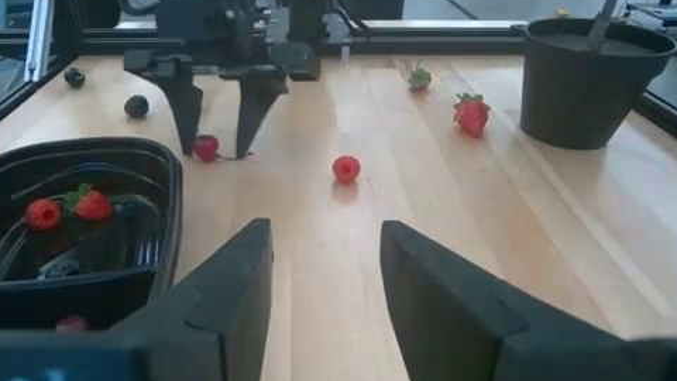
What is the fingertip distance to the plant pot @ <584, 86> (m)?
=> 0.399 m, roughly.
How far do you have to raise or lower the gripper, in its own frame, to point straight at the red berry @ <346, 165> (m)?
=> Move the gripper 0.071 m down.
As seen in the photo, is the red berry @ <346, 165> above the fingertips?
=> Yes.
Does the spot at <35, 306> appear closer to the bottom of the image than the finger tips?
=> Yes.
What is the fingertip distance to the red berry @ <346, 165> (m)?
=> 0.283 m, roughly.
